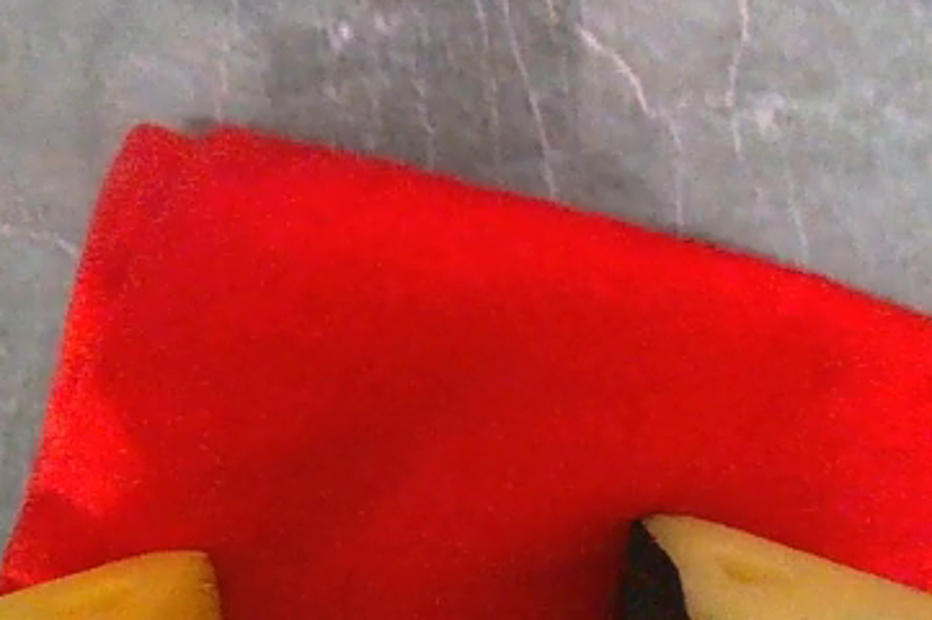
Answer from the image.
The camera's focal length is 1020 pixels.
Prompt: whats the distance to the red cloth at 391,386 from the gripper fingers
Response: I'd put it at 18 mm.

